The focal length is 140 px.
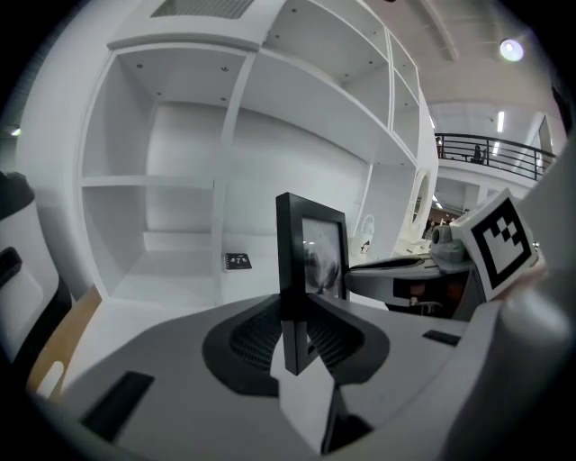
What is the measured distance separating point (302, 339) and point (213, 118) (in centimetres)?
55.3

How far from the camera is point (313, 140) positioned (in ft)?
1.58

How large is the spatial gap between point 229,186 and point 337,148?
0.48m

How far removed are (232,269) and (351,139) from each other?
1.985ft

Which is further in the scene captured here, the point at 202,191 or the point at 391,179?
the point at 391,179

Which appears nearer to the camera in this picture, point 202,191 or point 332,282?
point 332,282

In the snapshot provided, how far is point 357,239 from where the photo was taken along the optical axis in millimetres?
611

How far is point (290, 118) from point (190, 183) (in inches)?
15.36

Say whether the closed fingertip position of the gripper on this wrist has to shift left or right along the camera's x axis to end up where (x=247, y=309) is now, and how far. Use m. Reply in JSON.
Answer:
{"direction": "left", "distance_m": 0.033}

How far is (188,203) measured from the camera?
372 millimetres

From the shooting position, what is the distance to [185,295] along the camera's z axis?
0.24m

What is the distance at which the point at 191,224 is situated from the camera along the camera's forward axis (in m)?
0.40

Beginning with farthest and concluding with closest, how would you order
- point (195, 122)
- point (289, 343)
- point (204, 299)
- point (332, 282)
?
point (195, 122), point (204, 299), point (332, 282), point (289, 343)

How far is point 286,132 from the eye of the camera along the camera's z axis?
0.43 metres

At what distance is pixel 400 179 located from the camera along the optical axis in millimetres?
505

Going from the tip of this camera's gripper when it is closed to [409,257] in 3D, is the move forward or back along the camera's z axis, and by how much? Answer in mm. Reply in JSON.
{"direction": "forward", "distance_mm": 32}

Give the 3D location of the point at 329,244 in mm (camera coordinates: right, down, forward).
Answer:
(40, 14, 132)

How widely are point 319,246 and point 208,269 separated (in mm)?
354

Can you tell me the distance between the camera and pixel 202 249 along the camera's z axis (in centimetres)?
42.1

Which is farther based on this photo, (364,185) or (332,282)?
(364,185)

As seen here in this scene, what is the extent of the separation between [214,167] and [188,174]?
86mm

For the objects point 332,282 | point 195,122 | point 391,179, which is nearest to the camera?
point 332,282

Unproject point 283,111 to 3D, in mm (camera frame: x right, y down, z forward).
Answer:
(-20, -362, 334)

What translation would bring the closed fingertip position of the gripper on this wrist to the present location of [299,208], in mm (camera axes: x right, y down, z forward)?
(0, -71, 0)

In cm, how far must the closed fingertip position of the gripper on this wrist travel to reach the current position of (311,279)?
1.6

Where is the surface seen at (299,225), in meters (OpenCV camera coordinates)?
(0.008, -0.004, 0.108)

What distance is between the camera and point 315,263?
4.67 inches
